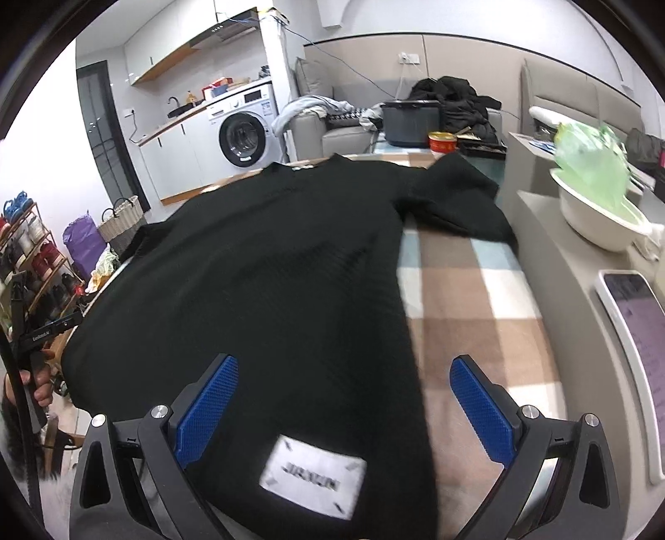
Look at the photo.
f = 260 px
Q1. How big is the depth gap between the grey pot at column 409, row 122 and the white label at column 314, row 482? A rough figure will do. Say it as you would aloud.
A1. seventy-nine centimetres

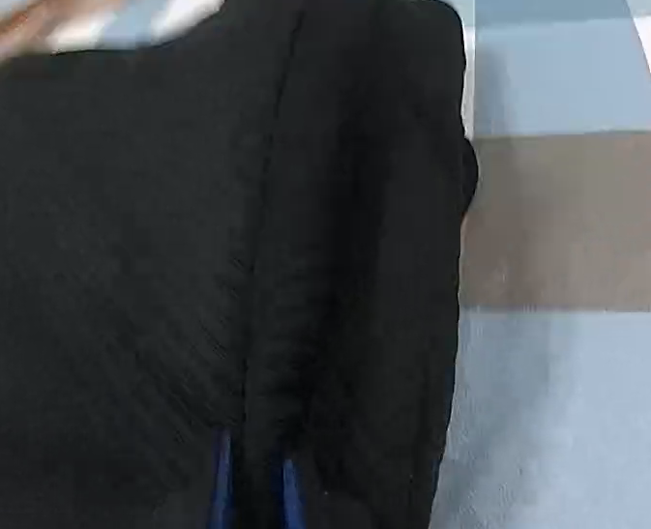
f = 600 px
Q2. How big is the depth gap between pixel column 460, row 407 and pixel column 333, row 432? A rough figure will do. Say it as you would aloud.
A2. two centimetres

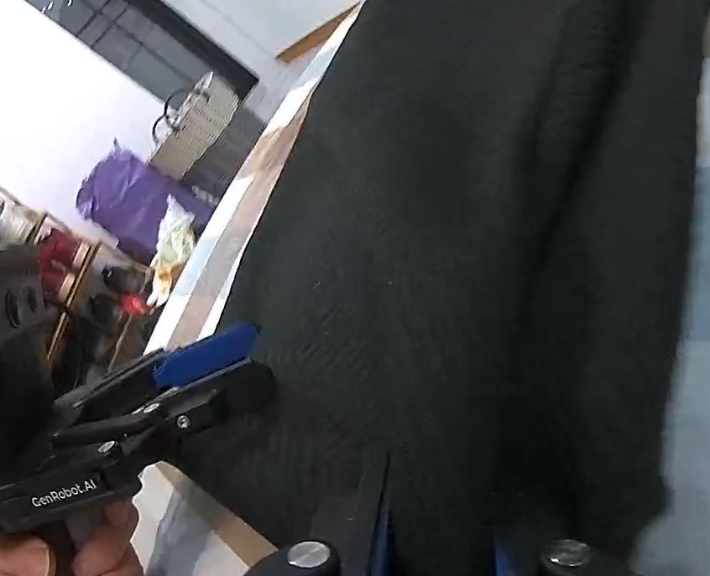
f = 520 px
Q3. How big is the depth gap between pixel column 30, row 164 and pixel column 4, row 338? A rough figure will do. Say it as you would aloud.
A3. one hundred forty-six centimetres

